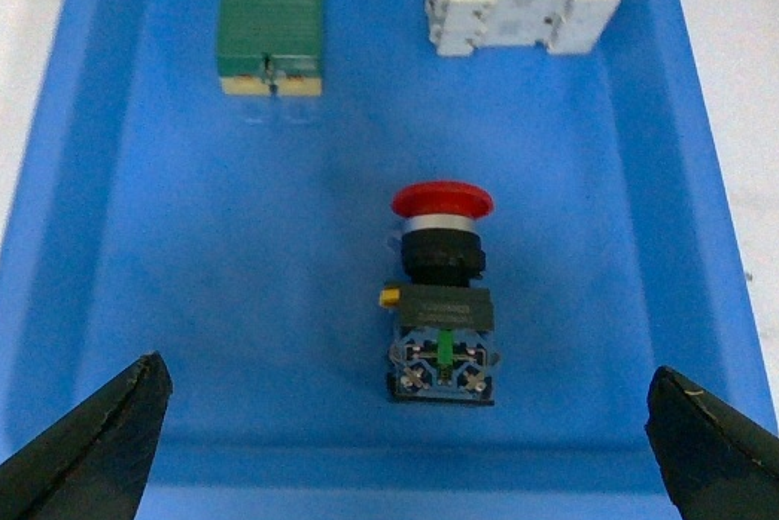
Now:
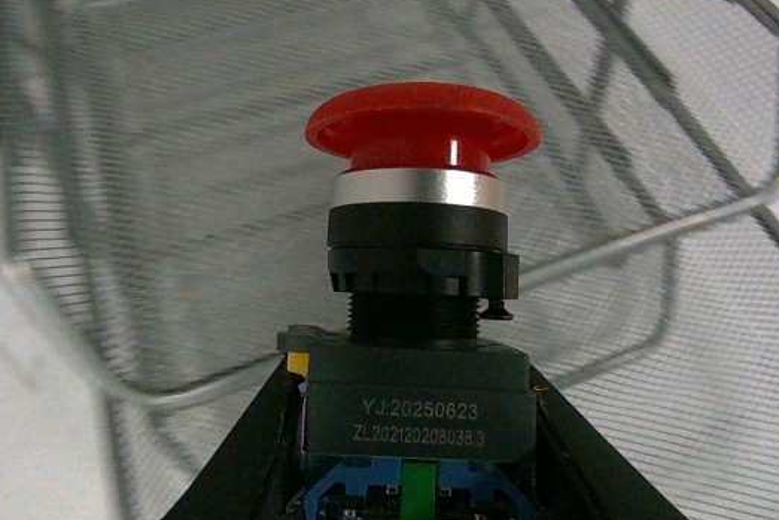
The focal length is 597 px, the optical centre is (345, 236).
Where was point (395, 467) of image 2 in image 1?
moved
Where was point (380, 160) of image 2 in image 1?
moved
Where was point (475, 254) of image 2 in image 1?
moved
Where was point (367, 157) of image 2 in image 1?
moved
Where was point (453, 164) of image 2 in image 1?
moved
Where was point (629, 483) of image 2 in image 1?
on the gripper
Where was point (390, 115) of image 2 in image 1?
moved
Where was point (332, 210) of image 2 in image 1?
moved
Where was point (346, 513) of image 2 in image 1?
moved
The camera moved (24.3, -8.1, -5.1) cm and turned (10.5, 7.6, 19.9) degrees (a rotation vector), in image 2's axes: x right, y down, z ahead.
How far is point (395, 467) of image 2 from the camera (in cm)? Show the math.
Same point in image 1: it moved, so can't triangulate
Depth by eye ~ 7.8 cm
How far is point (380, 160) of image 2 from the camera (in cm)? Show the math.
Same point in image 1: it moved, so can't triangulate
Depth by eye ~ 8.6 cm
